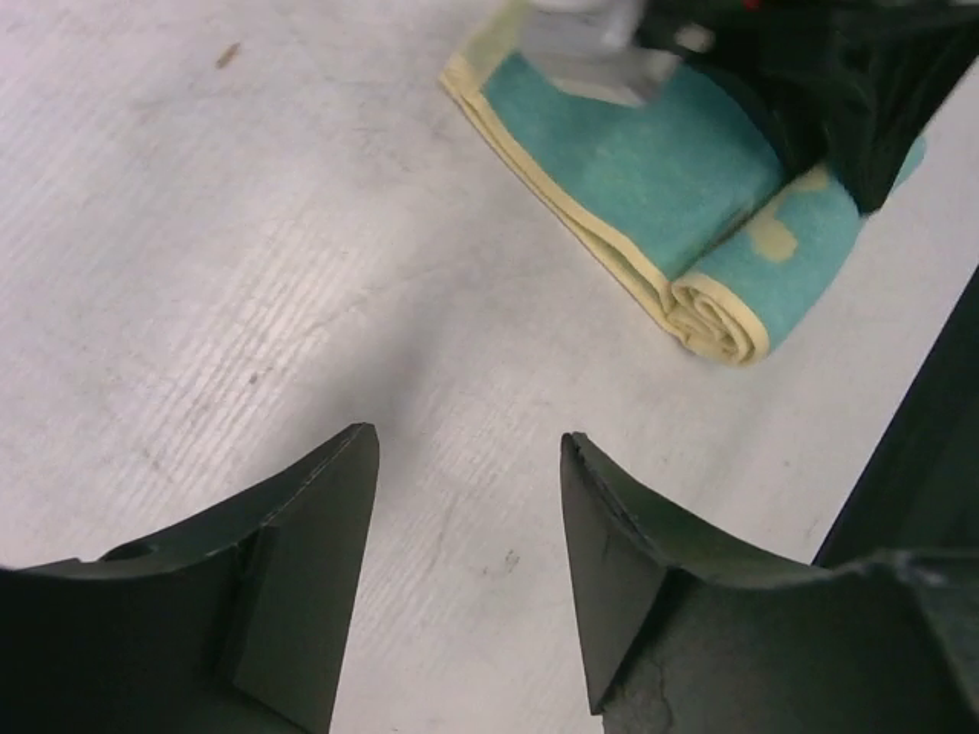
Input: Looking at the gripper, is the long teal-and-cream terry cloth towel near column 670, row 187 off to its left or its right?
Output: Right
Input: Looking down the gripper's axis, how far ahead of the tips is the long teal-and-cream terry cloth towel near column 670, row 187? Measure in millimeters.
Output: About 148 mm
